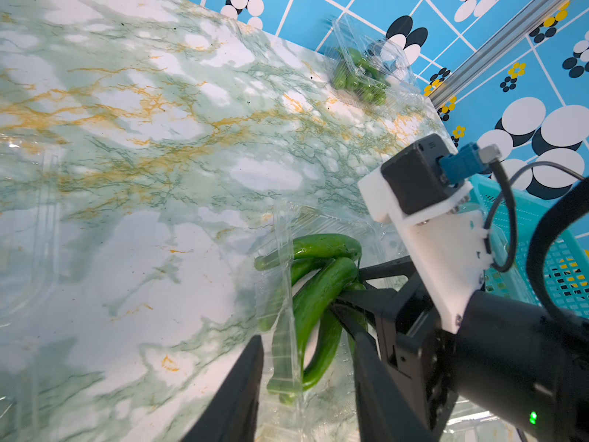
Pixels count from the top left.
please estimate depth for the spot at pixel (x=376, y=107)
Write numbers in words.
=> forty-six centimetres
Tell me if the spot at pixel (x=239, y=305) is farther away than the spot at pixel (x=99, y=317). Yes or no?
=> yes
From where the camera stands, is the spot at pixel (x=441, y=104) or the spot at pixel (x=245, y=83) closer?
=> the spot at pixel (x=245, y=83)
